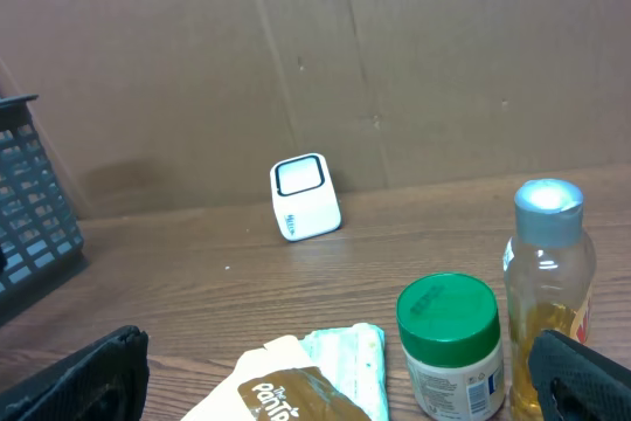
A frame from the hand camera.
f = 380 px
1. how far forward along the gripper's axis is the jar @ x=445, y=308 relative to the finger tips
123 mm
2. How should I move, left or right, to get my gripper in line with the jar @ x=445, y=308?
Right
